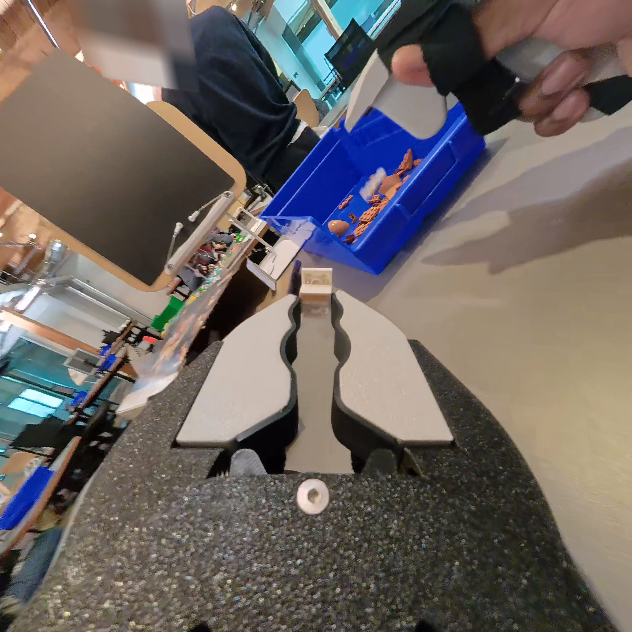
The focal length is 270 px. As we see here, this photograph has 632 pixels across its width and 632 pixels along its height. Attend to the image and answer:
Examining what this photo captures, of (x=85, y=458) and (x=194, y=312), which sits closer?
(x=194, y=312)

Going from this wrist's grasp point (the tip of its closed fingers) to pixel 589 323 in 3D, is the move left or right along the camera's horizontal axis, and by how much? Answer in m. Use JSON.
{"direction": "right", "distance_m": 0.144}

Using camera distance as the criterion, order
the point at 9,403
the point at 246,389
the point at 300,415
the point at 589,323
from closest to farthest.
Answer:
the point at 246,389
the point at 589,323
the point at 300,415
the point at 9,403

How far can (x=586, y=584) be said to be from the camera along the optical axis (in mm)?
93

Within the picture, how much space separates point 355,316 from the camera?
10.7 cm

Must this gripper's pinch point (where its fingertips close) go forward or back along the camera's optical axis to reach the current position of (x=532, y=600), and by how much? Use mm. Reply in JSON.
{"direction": "back", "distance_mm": 106}

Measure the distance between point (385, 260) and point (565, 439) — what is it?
0.21 meters

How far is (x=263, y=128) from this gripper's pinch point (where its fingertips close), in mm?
1287

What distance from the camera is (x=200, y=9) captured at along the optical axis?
4.46 meters

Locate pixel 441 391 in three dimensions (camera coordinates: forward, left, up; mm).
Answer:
(75, -36, -22)

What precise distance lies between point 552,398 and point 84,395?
513.5 cm

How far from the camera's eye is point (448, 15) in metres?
0.13

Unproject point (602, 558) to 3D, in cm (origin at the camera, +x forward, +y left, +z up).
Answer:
(9.7, -10.5, -8.9)

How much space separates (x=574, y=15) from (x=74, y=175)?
70.5 centimetres

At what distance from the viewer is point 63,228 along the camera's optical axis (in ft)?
1.63

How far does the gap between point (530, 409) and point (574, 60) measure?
18.0cm

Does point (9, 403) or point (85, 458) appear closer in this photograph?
point (85, 458)

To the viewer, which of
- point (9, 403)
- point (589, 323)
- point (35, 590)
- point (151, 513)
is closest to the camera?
point (151, 513)

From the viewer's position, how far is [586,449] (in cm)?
11.5

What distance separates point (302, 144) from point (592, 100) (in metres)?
1.27

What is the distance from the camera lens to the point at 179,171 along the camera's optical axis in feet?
1.76

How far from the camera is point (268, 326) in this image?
0.337 ft

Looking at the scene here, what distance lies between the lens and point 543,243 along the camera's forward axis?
0.18m

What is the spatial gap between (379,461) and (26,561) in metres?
2.59

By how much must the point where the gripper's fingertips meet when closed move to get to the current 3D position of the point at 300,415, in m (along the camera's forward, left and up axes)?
(0.109, 0.014, -0.105)

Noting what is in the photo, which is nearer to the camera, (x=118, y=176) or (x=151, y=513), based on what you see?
(x=151, y=513)

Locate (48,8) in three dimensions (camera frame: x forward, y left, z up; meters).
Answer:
(2.865, 2.887, 3.328)
